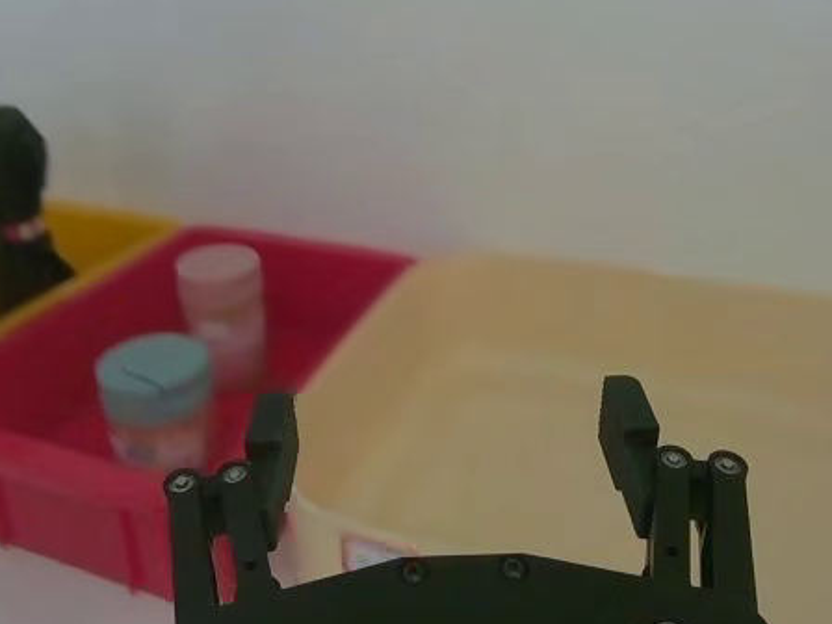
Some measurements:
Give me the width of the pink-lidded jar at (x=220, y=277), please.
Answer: 4.5 centimeters.
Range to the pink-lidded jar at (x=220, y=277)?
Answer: 41.7 centimeters.
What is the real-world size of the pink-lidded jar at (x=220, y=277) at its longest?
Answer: 8.7 centimeters.
